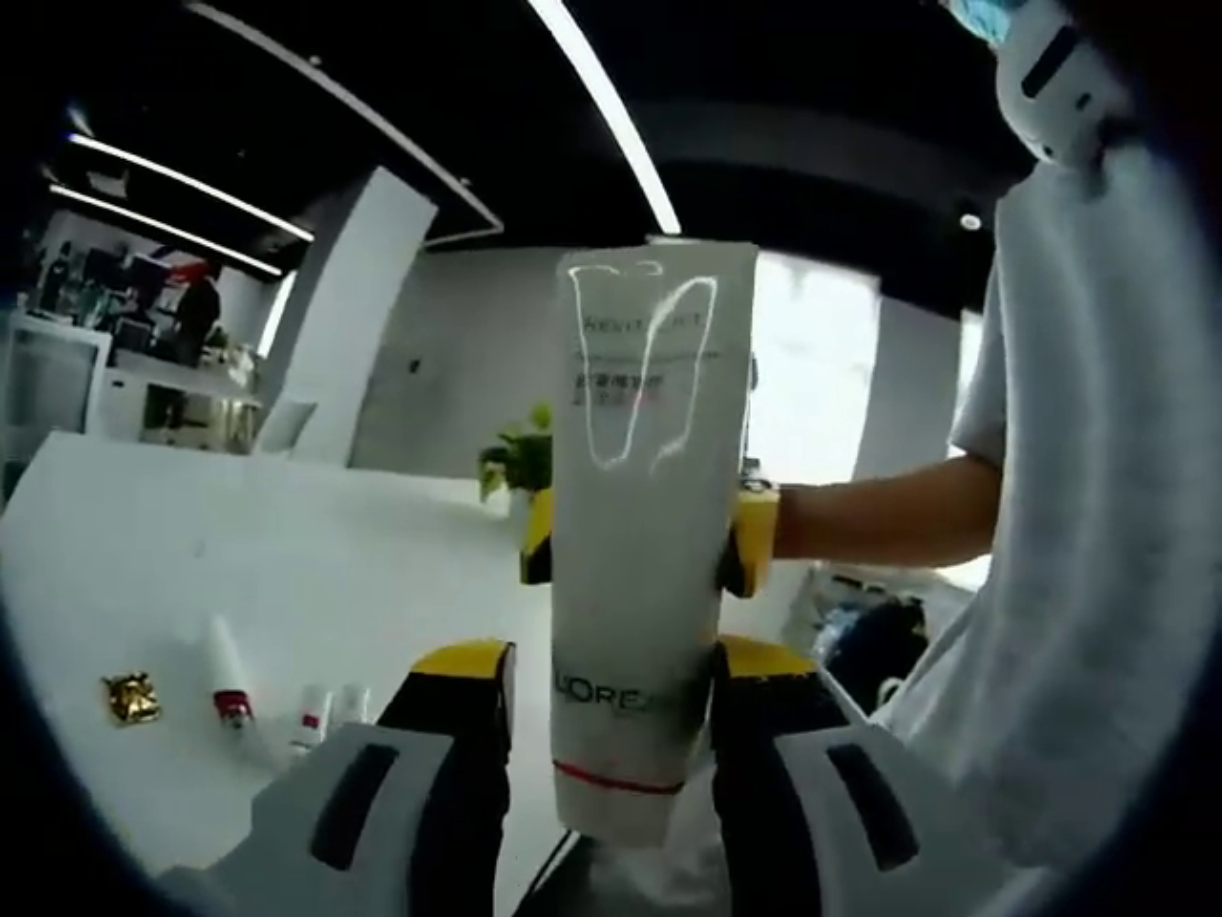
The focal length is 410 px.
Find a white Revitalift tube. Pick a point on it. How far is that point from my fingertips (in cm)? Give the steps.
Where the fingertips would meet: at (610, 614), depth ≈ 12.4 cm
White Revitalift tube: at (652, 402), depth ≈ 9.1 cm
Forward = object depth − fingertip depth = 9.1 − 12.4 = -3.3 cm
Right of the fingertips ≈ 1.0 cm
Down from the fingertips ≈ -6.3 cm
Distance = √(forward² + right² + down²) = √((-3.3)² + 1.0² + (-6.3)²) = 7.2 cm
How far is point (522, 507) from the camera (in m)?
1.135
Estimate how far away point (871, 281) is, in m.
2.221
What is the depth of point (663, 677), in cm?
8.5
